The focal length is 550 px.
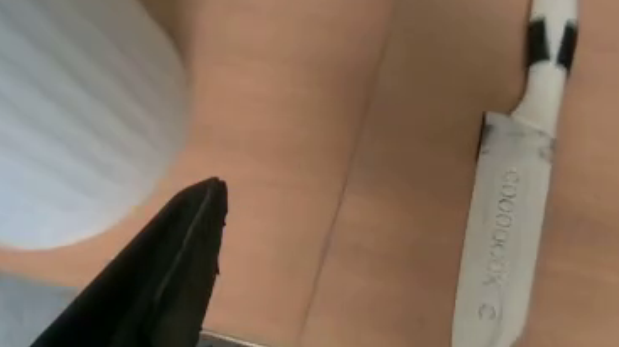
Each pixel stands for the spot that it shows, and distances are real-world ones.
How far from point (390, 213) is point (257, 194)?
85 mm

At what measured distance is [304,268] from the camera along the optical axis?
33.9cm

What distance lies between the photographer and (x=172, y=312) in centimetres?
10.0

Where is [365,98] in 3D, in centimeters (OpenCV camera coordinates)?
(3.6, -4.7, 35.0)

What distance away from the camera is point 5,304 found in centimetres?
121.9

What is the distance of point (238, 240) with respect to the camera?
352 mm

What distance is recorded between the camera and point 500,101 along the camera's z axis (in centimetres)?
33.9

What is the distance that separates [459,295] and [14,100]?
238 mm

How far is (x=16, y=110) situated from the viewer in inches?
10.02

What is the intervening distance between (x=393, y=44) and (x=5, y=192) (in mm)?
228

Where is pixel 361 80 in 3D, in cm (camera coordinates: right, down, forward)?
(3.4, -5.9, 35.2)

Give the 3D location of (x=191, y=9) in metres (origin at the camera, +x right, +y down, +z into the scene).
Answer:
(-0.075, -0.107, 0.386)

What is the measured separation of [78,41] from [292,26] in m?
0.142

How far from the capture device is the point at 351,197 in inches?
13.40

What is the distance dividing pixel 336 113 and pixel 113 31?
13.1 cm

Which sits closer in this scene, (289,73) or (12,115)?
(12,115)

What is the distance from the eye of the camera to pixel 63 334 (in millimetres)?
87

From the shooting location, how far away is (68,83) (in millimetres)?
268

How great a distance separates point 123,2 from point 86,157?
81 mm
